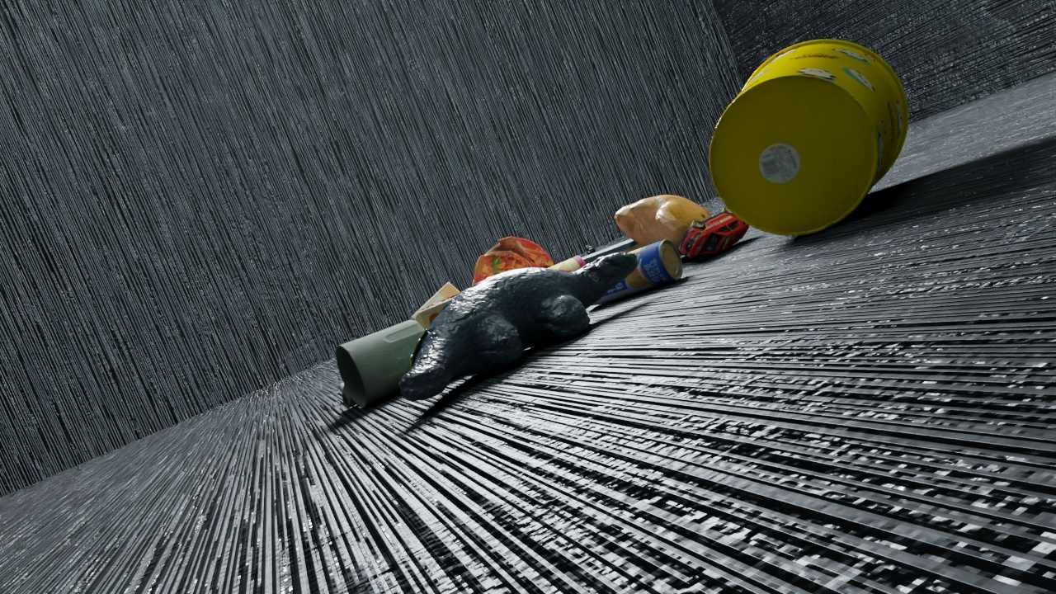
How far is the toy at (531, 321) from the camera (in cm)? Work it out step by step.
Opposite edges: (412, 358), (637, 260)
Actual span ≈ 27.1 cm
Apparent span = √((637 − 412)² + (358 − 260)²) = 245 px
Focal length ≈ 760 px
Depth = focal length × actual span ÷ apparent span = 760 × 27.1 ÷ 245 = 84.1 cm
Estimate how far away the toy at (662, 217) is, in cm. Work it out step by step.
Opposite edges: (614, 214), (709, 217)
Actual span ≈ 14.5 cm
Apparent span = √((709 − 614)² + (217 − 214)²) = 95 px
Depth = focal length × actual span ÷ apparent span = 760 × 14.5 ÷ 95 = 116.0 cm
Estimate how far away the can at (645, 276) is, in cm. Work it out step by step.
Opposite edges: (594, 303), (682, 274)
Actual span ≈ 12.1 cm
Apparent span = √((682 − 594)² + (303 − 274)²) = 93 px
Depth = focal length × actual span ÷ apparent span = 760 × 12.1 ÷ 93 = 98.9 cm
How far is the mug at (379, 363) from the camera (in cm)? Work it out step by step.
Opposite edges: (336, 362), (424, 330)
Actual span ≈ 12.1 cm
Apparent span = √((424 − 336)² + (362 − 330)²) = 94 px
Depth = focal length × actual span ÷ apparent span = 760 × 12.1 ÷ 94 = 97.8 cm
